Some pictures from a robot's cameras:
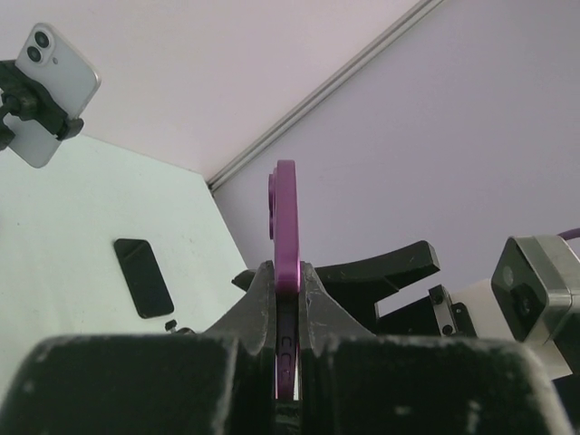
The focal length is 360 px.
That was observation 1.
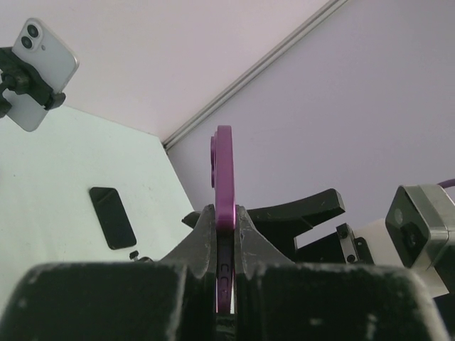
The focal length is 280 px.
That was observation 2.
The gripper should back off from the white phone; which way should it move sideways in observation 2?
right
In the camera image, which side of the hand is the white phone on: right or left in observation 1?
left
